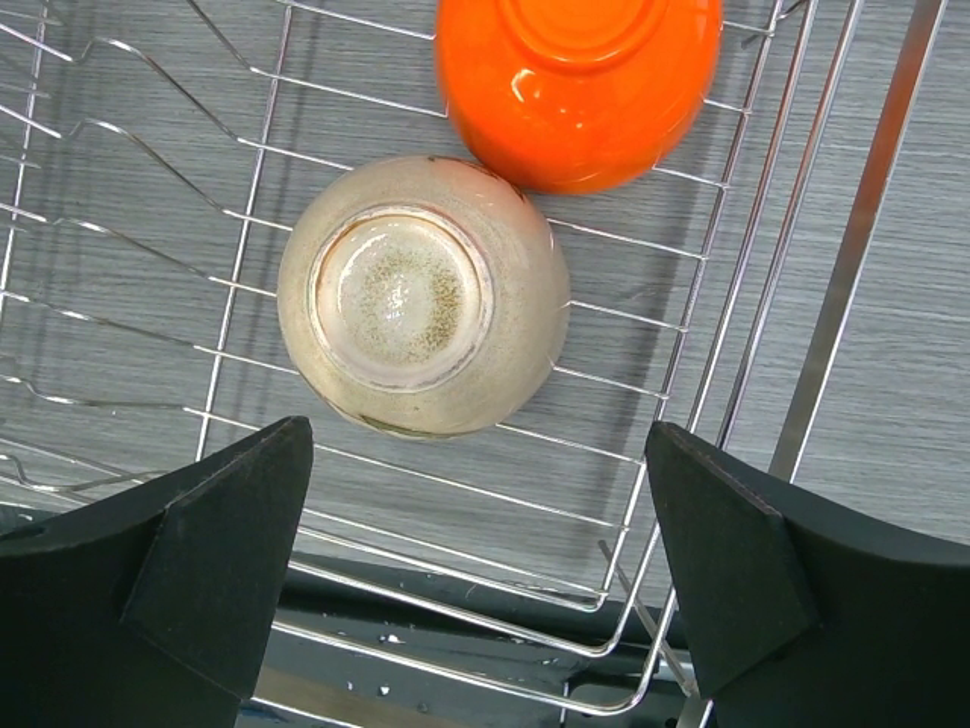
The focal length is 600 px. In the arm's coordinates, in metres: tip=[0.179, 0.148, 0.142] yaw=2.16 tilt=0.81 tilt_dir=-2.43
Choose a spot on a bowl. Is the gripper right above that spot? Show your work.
Bowl: at (422, 294)
Where the gripper would land: (498, 403)
Error right in the image ≈ -0.023 m
Error up in the image ≈ 0.037 m
Image right, in the arm's axes = (cos(yaw), sin(yaw)) = (cos(2.16), sin(2.16)) = (-0.556, 0.831)
Image up, in the arm's axes = (-sin(yaw), cos(yaw)) = (-0.831, -0.556)
Move = error right * image right + error up * image up = -0.023 * (-0.556, 0.831) + 0.037 * (-0.831, -0.556) = (-0.018, -0.040) m
Target = tip + move = (0.179, 0.148) + (-0.018, -0.040) = (0.161, 0.108) m
Distance to move = sqrt((-0.018)^2 + (-0.040)^2) = 0.044 m
Lined up (within 0.02 m)? 0.044 >= 0.02, so no
